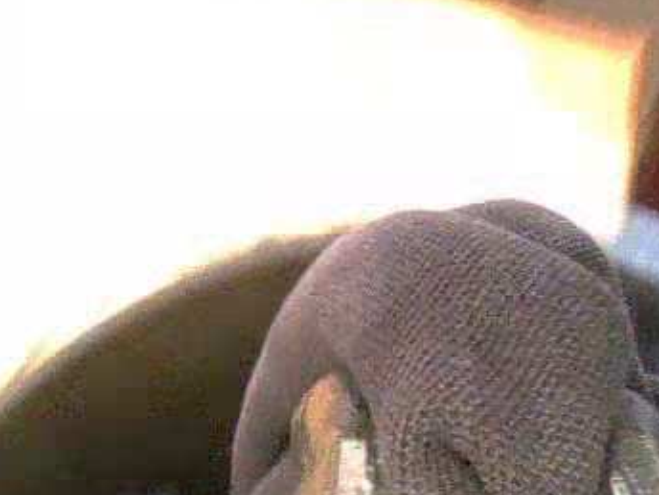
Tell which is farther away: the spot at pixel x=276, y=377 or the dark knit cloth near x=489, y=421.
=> The spot at pixel x=276, y=377.
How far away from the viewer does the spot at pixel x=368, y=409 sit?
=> 0.07 metres.
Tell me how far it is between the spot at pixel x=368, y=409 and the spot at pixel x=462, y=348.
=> 0.01 metres.
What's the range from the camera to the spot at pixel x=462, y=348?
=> 0.07 metres.
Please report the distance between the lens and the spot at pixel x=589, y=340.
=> 0.07 metres.
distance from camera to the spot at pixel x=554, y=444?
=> 0.07 metres.
